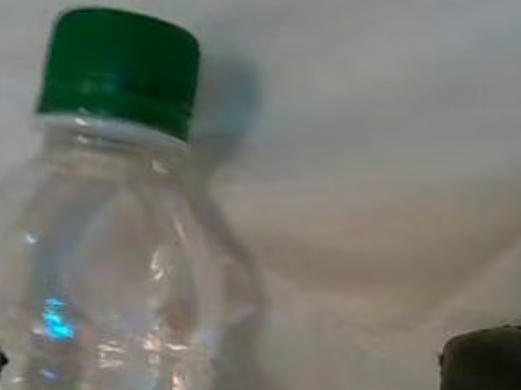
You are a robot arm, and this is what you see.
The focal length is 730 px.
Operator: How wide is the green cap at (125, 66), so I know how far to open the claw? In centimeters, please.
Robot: 1.8 centimeters
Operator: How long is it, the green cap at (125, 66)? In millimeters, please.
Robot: 27 millimeters
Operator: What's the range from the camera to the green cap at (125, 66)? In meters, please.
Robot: 0.121 meters
